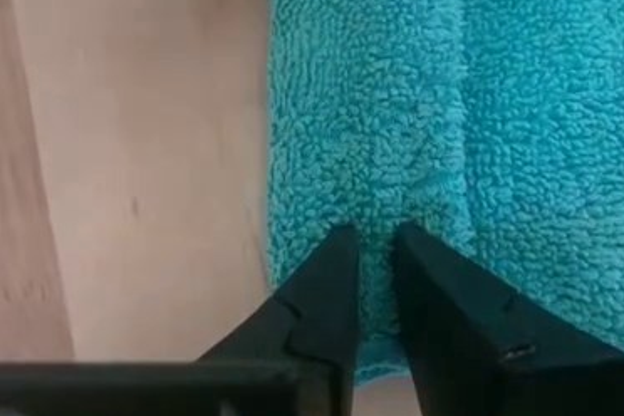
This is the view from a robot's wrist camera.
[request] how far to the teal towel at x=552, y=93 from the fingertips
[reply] The teal towel at x=552, y=93 lies roughly 6 cm from the fingertips.
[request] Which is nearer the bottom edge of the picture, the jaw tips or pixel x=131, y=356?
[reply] Pixel x=131, y=356 is nearer the bottom of the picture than the jaw tips.
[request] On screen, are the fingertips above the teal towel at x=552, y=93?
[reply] No.
